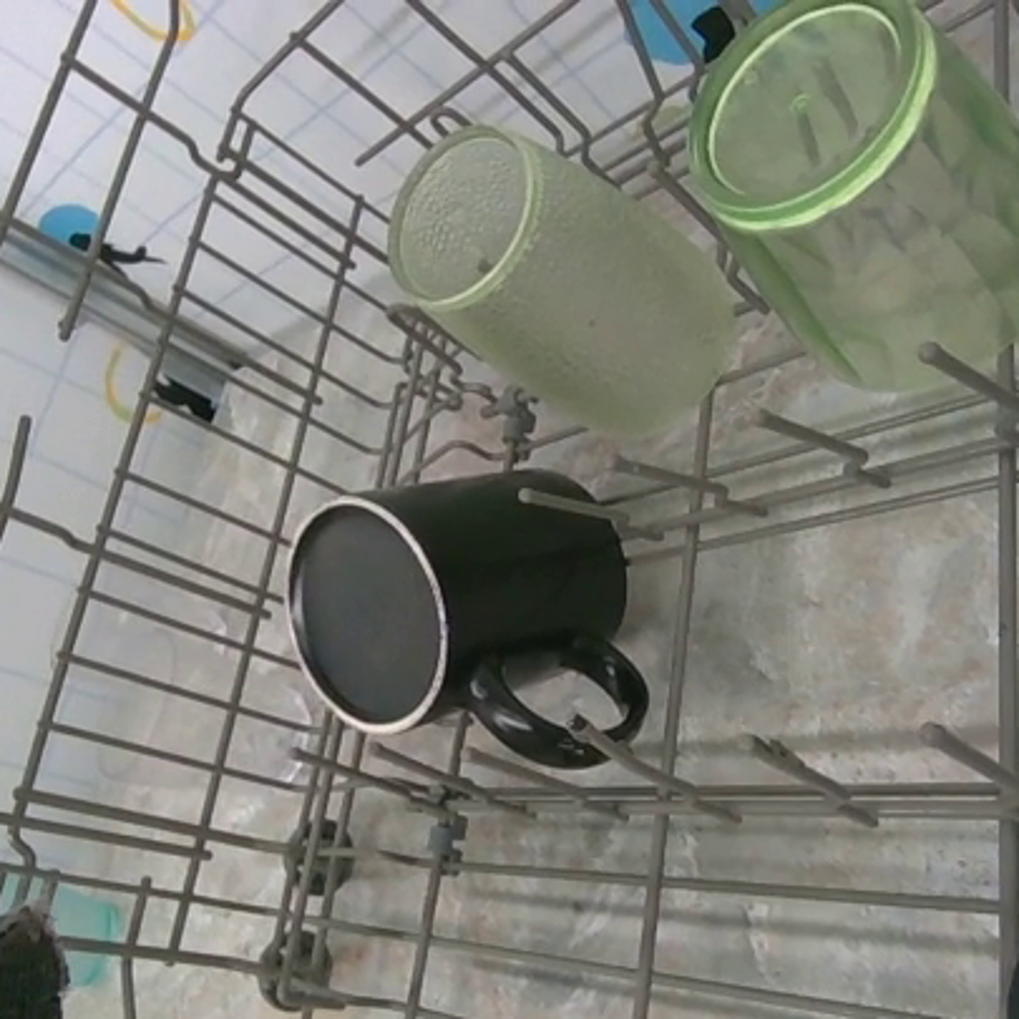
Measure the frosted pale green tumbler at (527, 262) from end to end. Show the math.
Actual size ≈ 12.9 cm
Edges: (406, 185), (712, 379)
Apparent size = √((712 − 406)² + (379 − 185)²) = 362 px
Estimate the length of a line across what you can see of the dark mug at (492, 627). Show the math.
Actual size ≈ 12.0 cm
Edges: (300, 656), (626, 607)
Apparent size = √((626 − 300)² + (656 − 607)²) = 330 px
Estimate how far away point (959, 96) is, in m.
0.235
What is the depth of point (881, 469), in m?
0.341
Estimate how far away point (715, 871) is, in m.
0.335
